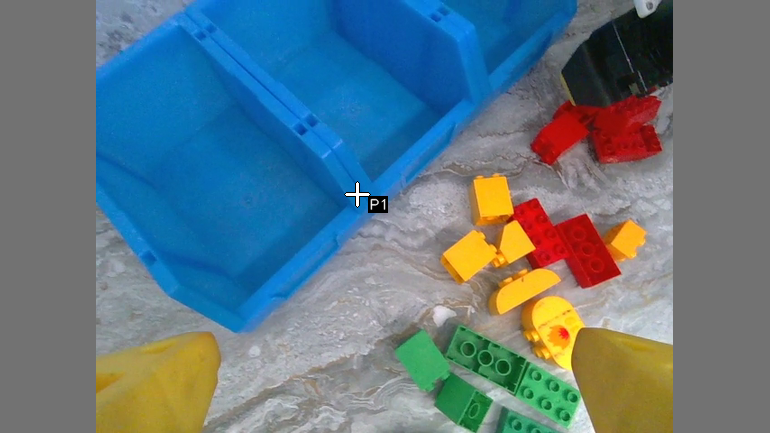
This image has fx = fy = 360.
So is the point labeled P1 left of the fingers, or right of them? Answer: Left, no doubt.
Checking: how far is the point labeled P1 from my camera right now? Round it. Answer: The depth is 30 centimeters.
